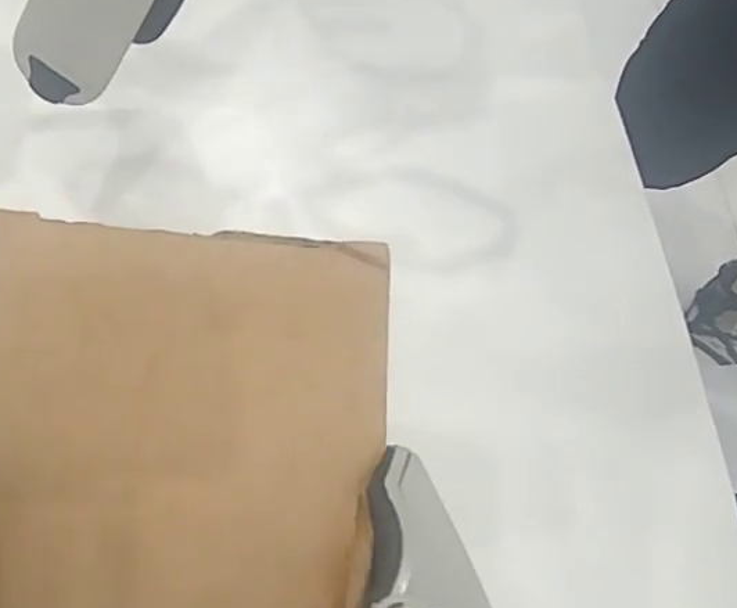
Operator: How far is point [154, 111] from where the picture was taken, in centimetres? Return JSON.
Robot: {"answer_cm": 26.4}
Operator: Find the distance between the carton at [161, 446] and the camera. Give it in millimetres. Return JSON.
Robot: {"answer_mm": 112}
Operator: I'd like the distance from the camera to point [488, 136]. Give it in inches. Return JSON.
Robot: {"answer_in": 11.6}
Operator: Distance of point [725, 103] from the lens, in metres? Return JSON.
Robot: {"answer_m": 0.924}
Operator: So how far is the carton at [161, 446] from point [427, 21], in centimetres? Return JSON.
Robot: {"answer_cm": 26.1}
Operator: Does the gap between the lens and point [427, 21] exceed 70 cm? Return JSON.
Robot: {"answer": false}
